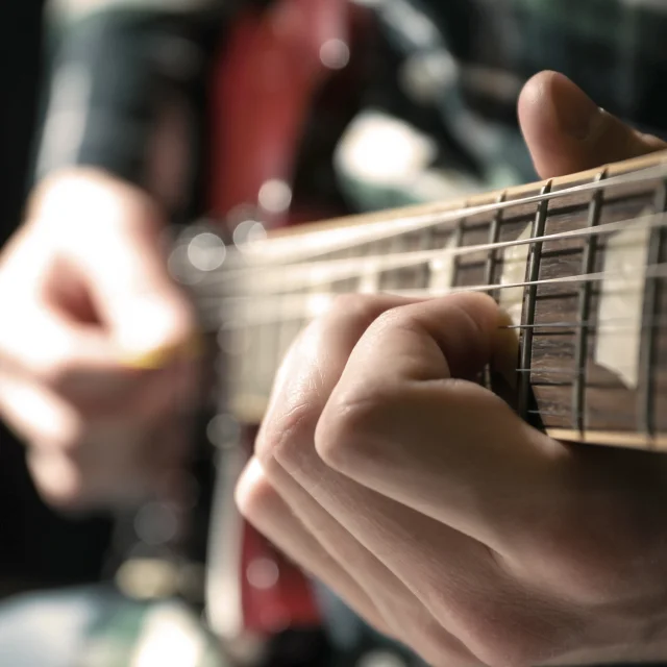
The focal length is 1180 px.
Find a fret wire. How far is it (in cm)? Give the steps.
Position in the image: (585, 315)
Edge pixels: (576, 429), (601, 171)
Span in the image = sqrt((601 - 576)^2 + (429 - 171)^2) = 259 px
Real span ≈ 4.7 cm
Depth = focal length * real span / span in the image = 1180 * 4.7 / 259 = 21.4 cm
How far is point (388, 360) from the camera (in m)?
0.21
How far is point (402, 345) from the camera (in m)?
0.21
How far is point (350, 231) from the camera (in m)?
0.30
